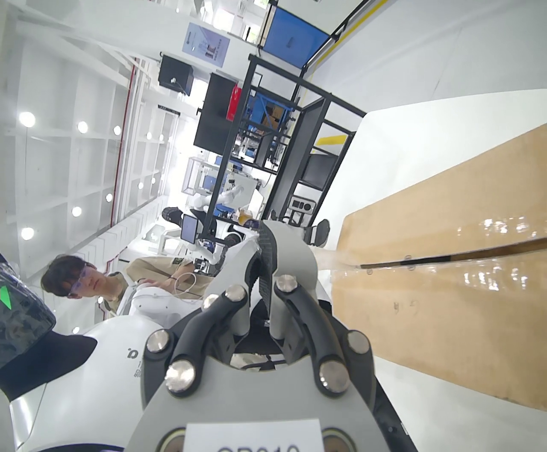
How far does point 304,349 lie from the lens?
0.231ft

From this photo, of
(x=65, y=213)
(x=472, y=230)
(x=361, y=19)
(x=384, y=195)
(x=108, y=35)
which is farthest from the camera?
(x=65, y=213)

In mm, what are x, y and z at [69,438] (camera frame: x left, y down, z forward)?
(295, 305, 263)

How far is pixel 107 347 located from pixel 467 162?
2.090 feet

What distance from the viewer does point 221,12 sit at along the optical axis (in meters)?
3.78

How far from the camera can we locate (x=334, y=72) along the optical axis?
8.462ft

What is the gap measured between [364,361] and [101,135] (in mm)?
5507

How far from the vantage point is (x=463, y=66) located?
3.154 feet

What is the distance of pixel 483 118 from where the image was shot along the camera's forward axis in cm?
34.2

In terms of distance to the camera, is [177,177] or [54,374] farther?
[177,177]

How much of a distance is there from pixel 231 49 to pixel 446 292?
424.3 centimetres

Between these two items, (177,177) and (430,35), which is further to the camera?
(177,177)

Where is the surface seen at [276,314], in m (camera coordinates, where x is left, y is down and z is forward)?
(-0.003, 0.037, 0.089)

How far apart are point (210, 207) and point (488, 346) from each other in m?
0.93

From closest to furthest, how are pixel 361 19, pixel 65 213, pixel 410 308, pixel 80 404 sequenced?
pixel 410 308 → pixel 80 404 → pixel 361 19 → pixel 65 213

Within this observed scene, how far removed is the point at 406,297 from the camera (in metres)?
0.25

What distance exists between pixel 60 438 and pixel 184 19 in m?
4.47

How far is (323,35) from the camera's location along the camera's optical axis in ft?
9.02

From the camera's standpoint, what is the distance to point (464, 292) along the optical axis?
0.20 m

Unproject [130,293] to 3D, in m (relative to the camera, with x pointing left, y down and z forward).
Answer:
(0.610, 0.282, 0.893)

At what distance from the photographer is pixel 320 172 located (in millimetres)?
1922

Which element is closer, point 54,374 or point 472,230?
point 472,230

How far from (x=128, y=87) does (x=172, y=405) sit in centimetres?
595.7
